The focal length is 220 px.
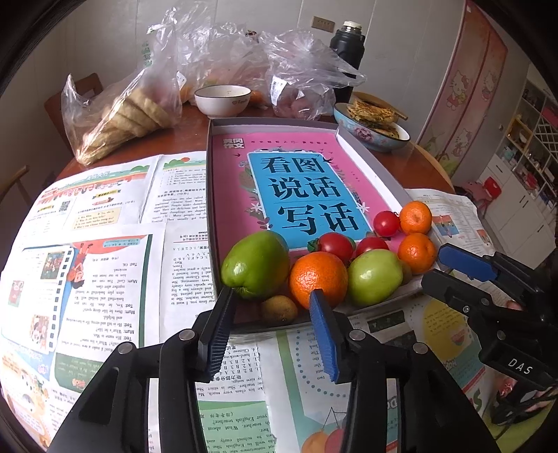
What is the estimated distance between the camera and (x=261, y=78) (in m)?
0.395

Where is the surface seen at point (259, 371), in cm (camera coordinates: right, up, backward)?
(-1.0, -9.5, -13.2)

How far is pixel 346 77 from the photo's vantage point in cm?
32.8

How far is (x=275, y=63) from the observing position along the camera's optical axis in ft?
1.092

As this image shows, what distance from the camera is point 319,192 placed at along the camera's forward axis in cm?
24.4

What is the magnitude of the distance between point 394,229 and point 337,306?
0.375ft

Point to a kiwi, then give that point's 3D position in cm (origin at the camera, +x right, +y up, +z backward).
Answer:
(279,308), at (0.3, -4.5, -13.2)

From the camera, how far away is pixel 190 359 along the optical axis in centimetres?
6.5

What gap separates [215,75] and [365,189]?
15.55 inches

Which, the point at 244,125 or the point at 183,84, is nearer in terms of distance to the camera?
the point at 244,125

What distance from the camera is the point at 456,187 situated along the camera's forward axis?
74.26 inches

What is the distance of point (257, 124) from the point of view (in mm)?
310

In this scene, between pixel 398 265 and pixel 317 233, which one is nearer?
pixel 398 265

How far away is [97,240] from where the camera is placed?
6.84 inches

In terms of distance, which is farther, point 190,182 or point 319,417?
point 190,182

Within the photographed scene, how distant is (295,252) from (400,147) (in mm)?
365

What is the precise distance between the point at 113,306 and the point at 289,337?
15.0cm

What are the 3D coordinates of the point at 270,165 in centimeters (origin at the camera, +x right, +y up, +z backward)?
(-0.5, 9.5, -26.9)
